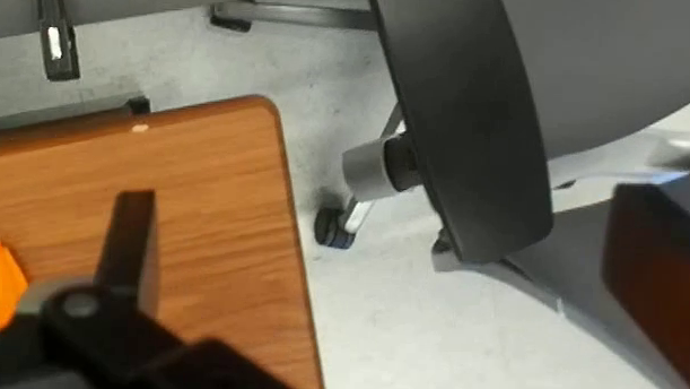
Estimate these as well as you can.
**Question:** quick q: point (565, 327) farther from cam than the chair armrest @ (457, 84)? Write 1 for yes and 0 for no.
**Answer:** 1

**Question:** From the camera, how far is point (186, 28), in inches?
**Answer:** 49.3

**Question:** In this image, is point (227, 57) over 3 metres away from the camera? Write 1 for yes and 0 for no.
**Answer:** 0

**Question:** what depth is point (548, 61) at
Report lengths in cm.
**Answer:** 87.0

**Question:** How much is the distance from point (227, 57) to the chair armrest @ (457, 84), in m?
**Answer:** 0.776

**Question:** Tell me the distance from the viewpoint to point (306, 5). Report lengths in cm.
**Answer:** 131.3

